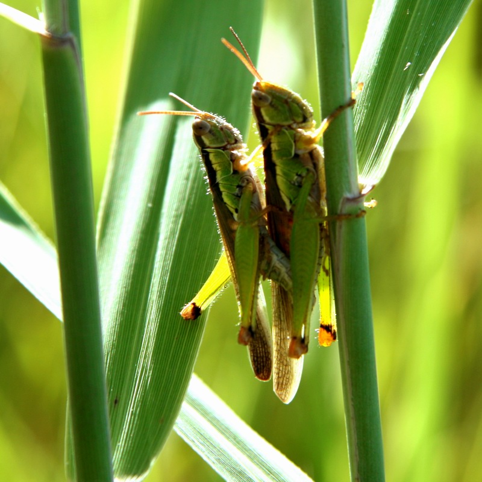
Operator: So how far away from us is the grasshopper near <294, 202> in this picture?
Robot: Looks like 7.6 cm.
